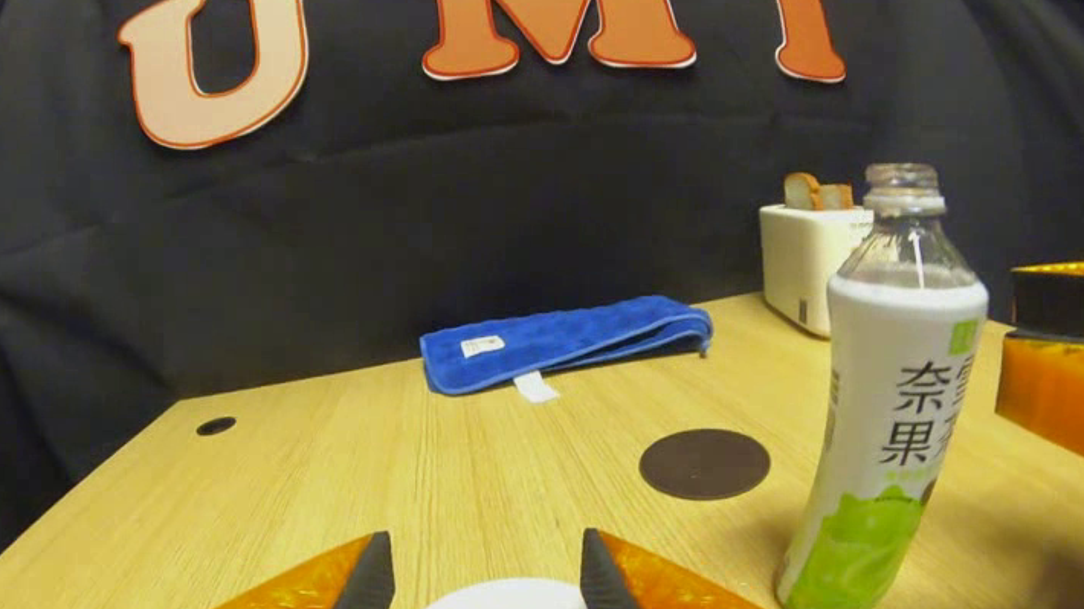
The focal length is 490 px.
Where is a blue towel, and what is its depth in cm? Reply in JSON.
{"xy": [573, 338], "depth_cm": 59.8}
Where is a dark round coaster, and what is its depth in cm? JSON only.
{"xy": [701, 464], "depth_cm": 32.6}
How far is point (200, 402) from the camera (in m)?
0.662
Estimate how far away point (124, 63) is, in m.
0.452
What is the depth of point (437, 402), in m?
0.561
